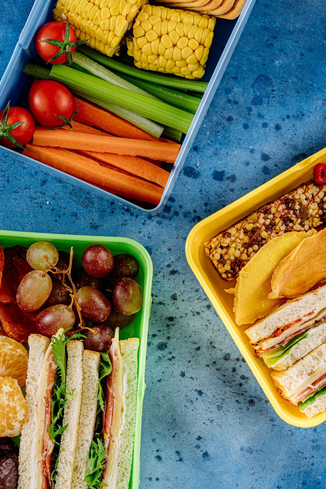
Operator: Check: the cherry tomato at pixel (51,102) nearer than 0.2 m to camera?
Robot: No.
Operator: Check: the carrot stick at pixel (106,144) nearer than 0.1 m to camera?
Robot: No.
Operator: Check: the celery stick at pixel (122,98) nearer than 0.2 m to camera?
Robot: No.
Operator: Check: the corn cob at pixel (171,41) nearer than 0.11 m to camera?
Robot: No.
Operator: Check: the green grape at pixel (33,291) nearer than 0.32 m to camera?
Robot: Yes.
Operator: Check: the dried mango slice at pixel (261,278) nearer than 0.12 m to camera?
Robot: No.
